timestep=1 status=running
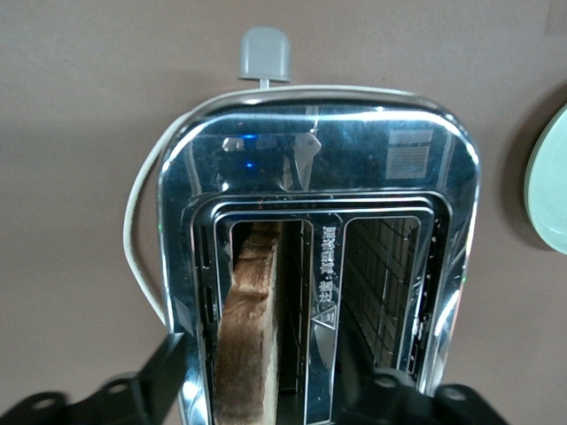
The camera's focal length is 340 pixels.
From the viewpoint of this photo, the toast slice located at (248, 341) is 13.0 cm away.
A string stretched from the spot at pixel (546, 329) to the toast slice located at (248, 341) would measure 47.9 cm.
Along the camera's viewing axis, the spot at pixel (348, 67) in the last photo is 30.8 cm out.
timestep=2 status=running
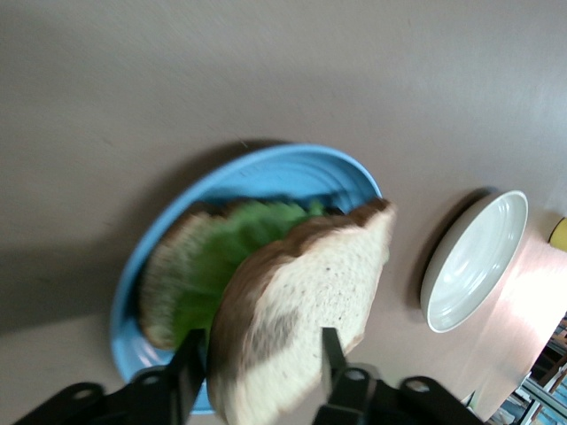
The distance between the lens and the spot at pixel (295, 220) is 20.1 cm.
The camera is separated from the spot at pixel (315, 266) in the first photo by 16.3 cm.
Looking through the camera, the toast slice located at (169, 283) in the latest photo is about 17.5 cm away.
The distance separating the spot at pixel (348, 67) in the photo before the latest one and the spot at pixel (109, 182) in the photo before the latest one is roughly 24.2 cm.
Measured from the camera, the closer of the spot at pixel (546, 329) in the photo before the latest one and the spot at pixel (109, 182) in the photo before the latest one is the spot at pixel (109, 182) in the photo before the latest one.
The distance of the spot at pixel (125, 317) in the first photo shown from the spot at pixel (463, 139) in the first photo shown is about 35.7 cm.
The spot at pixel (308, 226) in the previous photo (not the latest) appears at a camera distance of 15.8 cm.
